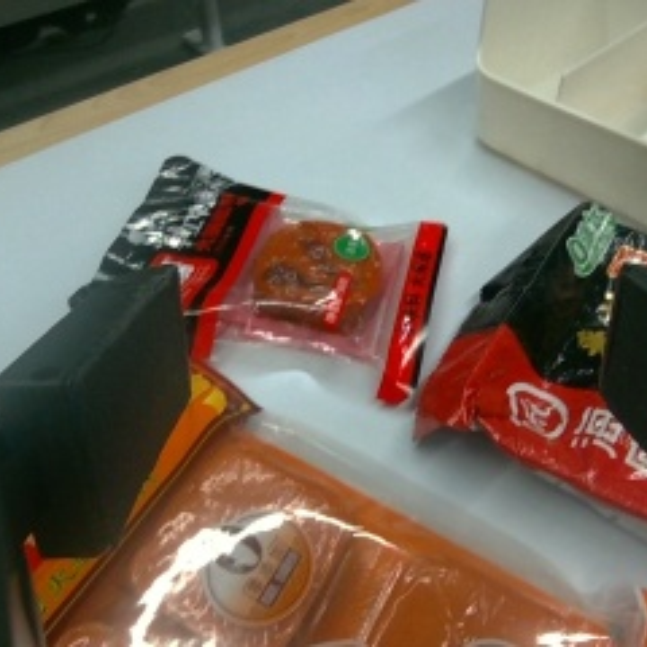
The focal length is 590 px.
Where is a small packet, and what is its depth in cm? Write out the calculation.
Location: (311, 281)
Edges: (118, 238), (426, 318)
Size in the image = sqrt((426 - 118)^2 + (318 - 238)^2) = 318 px
Real size: about 15.4 cm
Distance = focal length * real size / size in the image = 590 * 15.4 / 318 = 28.6 cm
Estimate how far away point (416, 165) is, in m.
0.354
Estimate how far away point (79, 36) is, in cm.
191.4
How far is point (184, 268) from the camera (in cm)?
27.9
